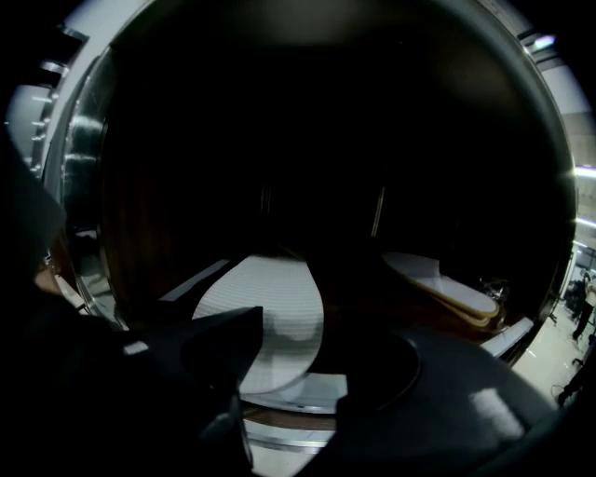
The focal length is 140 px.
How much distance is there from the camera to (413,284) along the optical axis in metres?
0.214

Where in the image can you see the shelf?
(304, 397)

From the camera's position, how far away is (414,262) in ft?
0.780

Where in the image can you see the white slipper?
(269, 326)

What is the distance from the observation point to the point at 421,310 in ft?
0.510

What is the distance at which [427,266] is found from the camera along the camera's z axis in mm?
210
